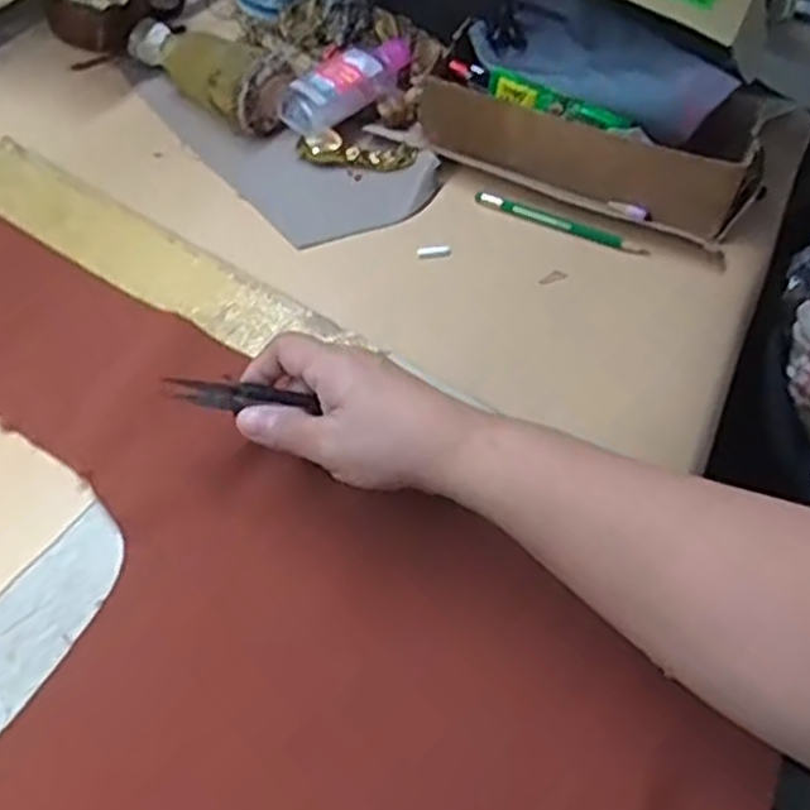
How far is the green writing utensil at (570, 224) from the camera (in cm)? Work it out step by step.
Opposite edges: (475, 195), (648, 252)
Physical size: about 12.1 cm
Size in the image = sqrt((648 - 475)^2 + (252 - 195)^2) = 182 px
Focal length: about 910 px
Depth = focal length * physical size / size in the image = 910 * 12.1 / 182 = 60.5 cm
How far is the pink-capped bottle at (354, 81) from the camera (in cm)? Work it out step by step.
Opposite edges: (283, 122), (409, 43)
Physical size: about 10.7 cm
Size in the image = sqrt((409 - 283)^2 + (122 - 43)^2) = 149 px
Depth = focal length * physical size / size in the image = 910 * 10.7 / 149 = 65.3 cm
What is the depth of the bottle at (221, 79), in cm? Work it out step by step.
Opposite edges: (133, 29), (282, 126)
Physical size: about 12.6 cm
Size in the image = sqrt((282 - 133)^2 + (126 - 29)^2) = 178 px
Depth = focal length * physical size / size in the image = 910 * 12.6 / 178 = 64.4 cm
